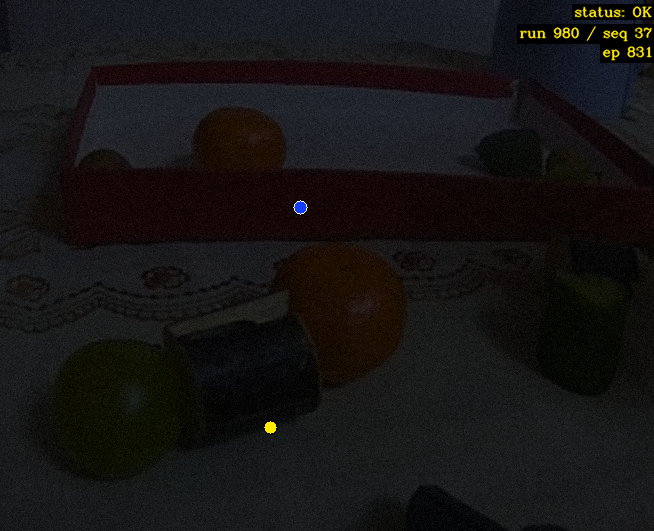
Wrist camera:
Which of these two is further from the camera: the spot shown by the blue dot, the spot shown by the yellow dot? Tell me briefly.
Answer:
The spot shown by the blue dot is further.
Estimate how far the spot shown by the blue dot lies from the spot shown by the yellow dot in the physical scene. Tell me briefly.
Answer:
I get 11.6 cm.
